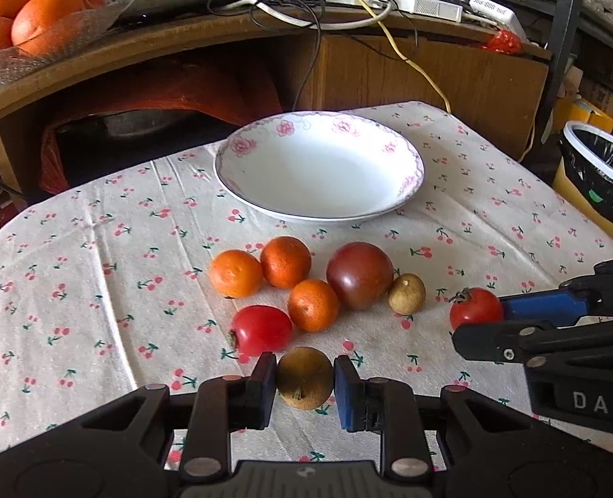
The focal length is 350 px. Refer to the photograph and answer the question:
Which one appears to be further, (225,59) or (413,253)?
(225,59)

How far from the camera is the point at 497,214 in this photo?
0.984 ft

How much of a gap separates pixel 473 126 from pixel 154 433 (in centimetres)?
60.0

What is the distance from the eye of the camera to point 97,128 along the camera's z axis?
0.392 meters

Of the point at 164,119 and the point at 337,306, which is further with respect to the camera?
the point at 164,119

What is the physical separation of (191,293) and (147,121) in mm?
308

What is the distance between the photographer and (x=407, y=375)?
0.193 m

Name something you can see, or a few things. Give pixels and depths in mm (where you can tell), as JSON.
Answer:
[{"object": "large dark purplish tomato", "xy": [360, 275], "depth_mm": 209}, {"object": "empty white bowl", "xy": [251, 189]}, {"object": "red tomato", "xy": [262, 331], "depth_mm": 186}, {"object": "small tan fruit", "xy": [407, 294], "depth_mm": 213}, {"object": "black liner", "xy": [612, 199]}, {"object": "brown kiwi-like fruit", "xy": [304, 384], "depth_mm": 137}]

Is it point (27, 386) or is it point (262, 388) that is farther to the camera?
point (27, 386)

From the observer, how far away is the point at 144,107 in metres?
0.372

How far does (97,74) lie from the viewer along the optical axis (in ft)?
0.958

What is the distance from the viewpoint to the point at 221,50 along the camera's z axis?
0.490 m

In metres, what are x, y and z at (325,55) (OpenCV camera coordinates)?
(0.023, -0.239, 0.388)

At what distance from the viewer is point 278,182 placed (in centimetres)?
31.6

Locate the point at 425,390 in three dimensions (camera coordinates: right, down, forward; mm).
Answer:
(70, 81, 185)

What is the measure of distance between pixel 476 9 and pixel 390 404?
758mm

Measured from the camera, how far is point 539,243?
275 millimetres

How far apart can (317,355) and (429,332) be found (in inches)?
4.01
